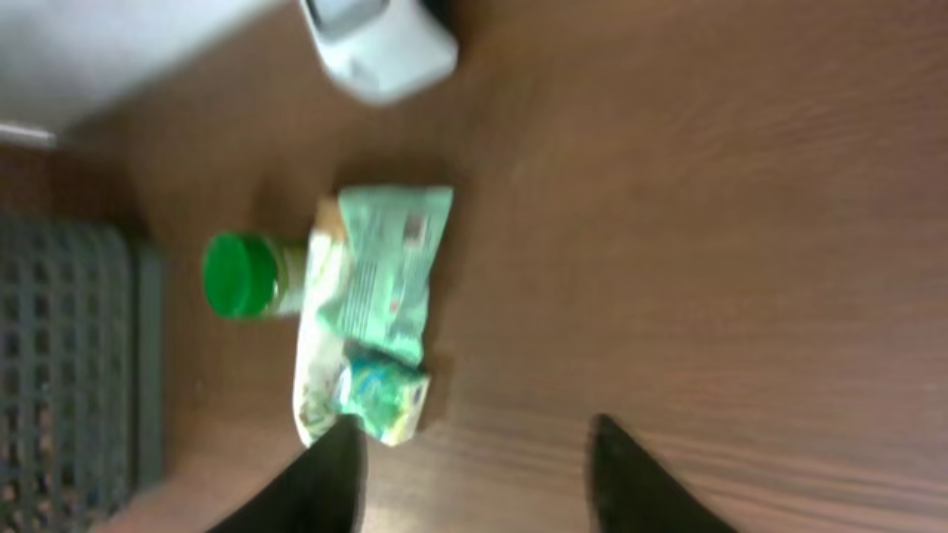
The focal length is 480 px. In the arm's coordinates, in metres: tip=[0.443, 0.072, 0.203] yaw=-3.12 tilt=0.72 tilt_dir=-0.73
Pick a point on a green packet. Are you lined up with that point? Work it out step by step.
Green packet: pixel (393, 215)
Going straight down, the gripper lands at: (672, 340)
Gap right in the picture ≈ -0.171 m
Gap up in the picture ≈ 0.078 m
Picture right, in the arm's axes = (cos(yaw), sin(yaw)) = (cos(-3.12), sin(-3.12)) = (-1.000, -0.022)
Picture up, in the arm's axes = (-sin(yaw), cos(yaw)) = (0.022, -1.000)
Move = gap right × picture right + gap up × picture up = -0.171 × (-1.000, -0.022) + 0.078 × (0.022, -1.000) = (0.173, -0.074) m
Goal = tip + move = (0.443, 0.072) + (0.173, -0.074) = (0.616, -0.002) m
Distance to move = √(0.173² + (-0.074)²) = 0.188 m
Lined up (within 0.02 m)? 0.188 ≥ 0.02, so no
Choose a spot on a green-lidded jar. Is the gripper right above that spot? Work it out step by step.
Green-lidded jar: pixel (255, 267)
Going straight down, the gripper lands at: (672, 340)
Gap right in the picture ≈ -0.278 m
Gap up in the picture ≈ 0.043 m
Picture right, in the arm's axes = (cos(yaw), sin(yaw)) = (cos(-3.12), sin(-3.12)) = (-1.000, -0.022)
Picture up, in the arm's axes = (-sin(yaw), cos(yaw)) = (0.022, -1.000)
Move = gap right × picture right + gap up × picture up = -0.278 × (-1.000, -0.022) + 0.043 × (0.022, -1.000) = (0.279, -0.037) m
Goal = tip + move = (0.443, 0.072) + (0.279, -0.037) = (0.722, 0.035) m
Distance to move = √(0.279² + (-0.037)²) = 0.281 m
Lined up (within 0.02 m)? 0.281 ≥ 0.02, so no
